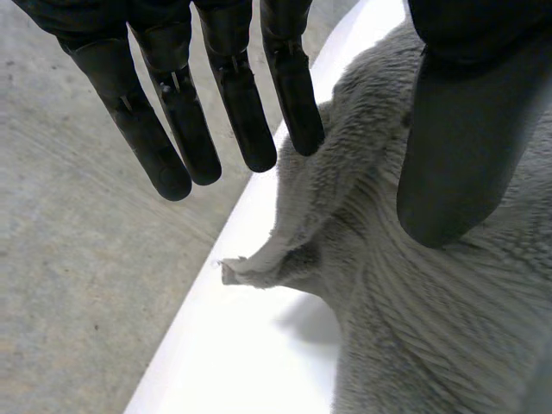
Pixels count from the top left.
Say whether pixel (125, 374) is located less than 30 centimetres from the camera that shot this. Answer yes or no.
no
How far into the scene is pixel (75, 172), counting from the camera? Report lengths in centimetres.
about 53.9 centimetres
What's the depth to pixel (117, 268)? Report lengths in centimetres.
about 54.1 centimetres
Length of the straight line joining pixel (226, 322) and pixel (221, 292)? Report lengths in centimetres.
about 6.9 centimetres
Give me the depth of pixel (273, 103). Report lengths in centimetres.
about 75.3 centimetres
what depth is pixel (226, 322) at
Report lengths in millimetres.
about 401 millimetres
